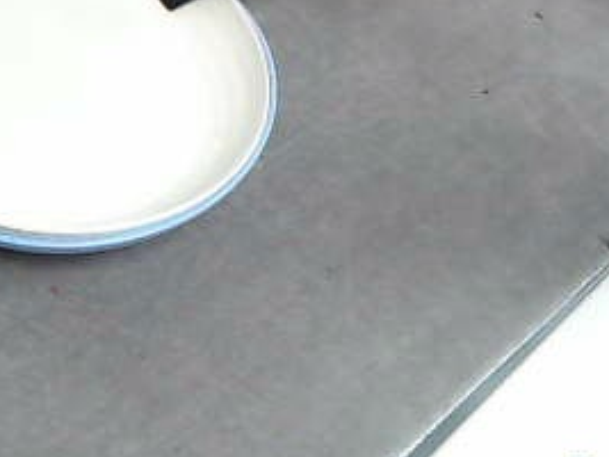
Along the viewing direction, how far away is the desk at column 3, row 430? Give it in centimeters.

38.8 cm

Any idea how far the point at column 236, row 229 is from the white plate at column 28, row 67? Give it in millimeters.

123 mm

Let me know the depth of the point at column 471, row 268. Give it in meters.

0.504 m

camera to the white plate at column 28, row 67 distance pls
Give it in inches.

18.5 in

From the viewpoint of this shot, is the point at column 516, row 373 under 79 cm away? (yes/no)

yes

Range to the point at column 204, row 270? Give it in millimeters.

458 mm

